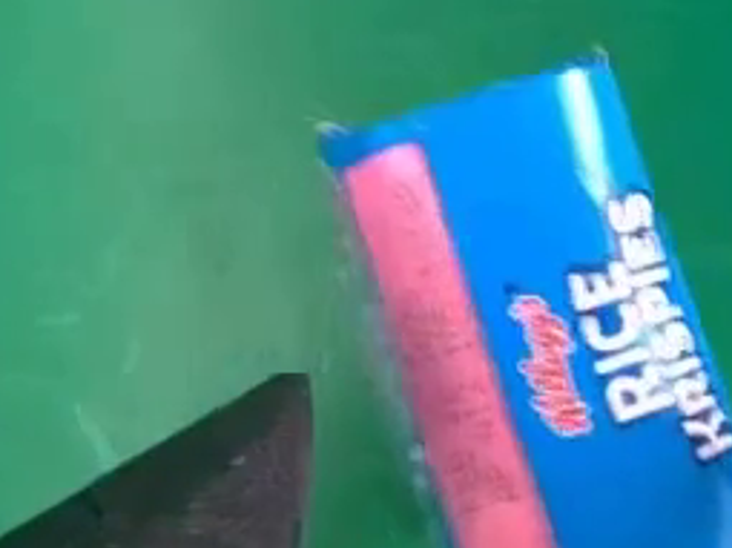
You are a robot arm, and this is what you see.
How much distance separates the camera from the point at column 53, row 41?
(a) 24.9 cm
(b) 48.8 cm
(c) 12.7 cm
(a) 24.9 cm
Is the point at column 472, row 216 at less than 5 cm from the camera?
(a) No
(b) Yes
(a) No
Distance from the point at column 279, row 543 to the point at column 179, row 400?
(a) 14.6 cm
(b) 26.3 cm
(a) 14.6 cm
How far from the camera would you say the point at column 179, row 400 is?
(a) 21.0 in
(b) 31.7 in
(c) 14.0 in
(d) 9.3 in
(d) 9.3 in
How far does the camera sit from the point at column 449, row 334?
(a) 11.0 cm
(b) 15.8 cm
(a) 11.0 cm
